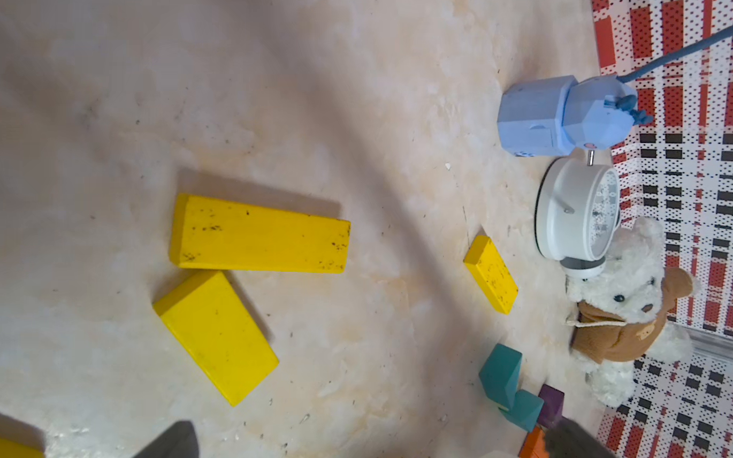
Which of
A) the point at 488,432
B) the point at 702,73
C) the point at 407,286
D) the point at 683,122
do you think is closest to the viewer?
the point at 407,286

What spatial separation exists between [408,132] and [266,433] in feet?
0.66

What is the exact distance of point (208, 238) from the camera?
16.0cm

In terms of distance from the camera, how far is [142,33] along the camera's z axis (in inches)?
5.81

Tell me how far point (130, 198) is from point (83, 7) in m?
0.07

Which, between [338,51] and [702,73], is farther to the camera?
[702,73]

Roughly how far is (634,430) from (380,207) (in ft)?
2.91

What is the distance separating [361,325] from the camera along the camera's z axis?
0.25 m

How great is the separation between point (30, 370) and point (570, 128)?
1.157 ft

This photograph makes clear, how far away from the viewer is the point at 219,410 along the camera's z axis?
7.47 inches

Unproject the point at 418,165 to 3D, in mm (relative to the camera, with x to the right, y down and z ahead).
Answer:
(39, -44, 268)

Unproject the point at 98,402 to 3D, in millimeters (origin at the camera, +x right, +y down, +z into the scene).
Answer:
(-114, 69, 154)

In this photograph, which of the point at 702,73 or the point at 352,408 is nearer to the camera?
the point at 352,408

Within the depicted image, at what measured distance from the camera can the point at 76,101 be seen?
0.14 metres

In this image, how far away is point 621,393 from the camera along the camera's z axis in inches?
23.43

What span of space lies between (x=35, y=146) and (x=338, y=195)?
13.7 cm

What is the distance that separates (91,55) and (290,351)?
0.528 feet

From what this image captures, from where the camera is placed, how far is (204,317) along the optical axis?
6.46 inches

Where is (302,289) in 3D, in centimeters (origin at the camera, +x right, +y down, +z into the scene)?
(-3.8, 3.4, 21.4)

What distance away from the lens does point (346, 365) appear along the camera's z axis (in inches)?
9.69

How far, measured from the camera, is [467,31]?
11.19 inches

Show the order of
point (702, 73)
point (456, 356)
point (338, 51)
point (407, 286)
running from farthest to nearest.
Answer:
point (702, 73) → point (456, 356) → point (407, 286) → point (338, 51)

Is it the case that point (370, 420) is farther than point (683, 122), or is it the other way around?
point (683, 122)
